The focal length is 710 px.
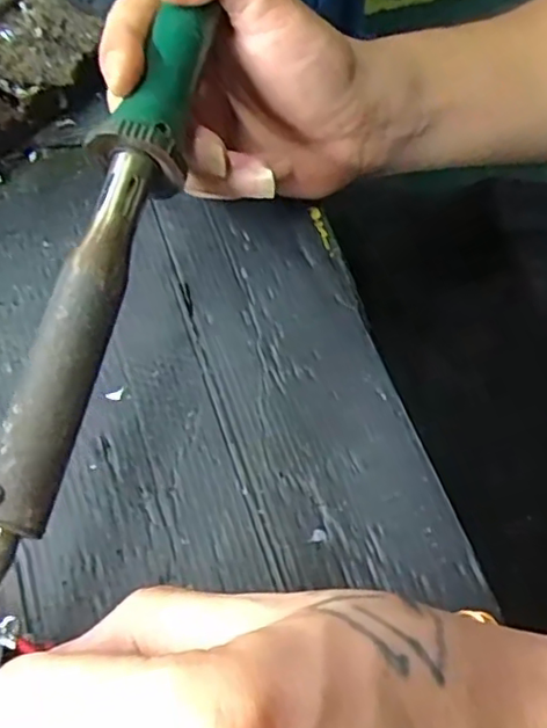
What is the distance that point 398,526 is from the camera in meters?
0.24

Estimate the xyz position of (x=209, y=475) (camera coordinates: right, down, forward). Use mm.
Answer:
(-23, 40, 256)

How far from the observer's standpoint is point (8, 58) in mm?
337

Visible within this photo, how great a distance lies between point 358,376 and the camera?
10.78 inches

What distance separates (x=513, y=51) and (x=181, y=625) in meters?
0.29

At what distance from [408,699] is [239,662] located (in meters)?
0.03

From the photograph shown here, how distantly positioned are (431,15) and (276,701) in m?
1.68

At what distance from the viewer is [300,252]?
0.30m

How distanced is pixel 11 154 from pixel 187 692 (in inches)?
11.05

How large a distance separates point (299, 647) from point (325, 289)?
177mm

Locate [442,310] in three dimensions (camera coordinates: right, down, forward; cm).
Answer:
(10.8, -3.5, 45.3)

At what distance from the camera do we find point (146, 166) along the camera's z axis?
0.23m

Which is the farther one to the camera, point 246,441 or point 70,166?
point 70,166

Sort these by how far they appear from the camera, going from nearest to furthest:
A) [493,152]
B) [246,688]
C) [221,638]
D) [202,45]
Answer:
[246,688] < [221,638] < [202,45] < [493,152]

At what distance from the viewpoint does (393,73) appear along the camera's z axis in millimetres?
288

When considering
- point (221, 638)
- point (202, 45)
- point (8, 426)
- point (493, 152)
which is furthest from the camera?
point (493, 152)

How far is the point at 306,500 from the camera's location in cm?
25.1

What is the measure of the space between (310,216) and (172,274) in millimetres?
66

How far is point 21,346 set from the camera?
0.928 feet

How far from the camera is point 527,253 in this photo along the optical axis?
437mm

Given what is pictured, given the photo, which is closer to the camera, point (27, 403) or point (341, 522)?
point (27, 403)

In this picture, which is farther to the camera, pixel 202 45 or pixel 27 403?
pixel 202 45

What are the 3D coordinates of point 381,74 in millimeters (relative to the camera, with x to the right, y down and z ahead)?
(44, -116, 284)
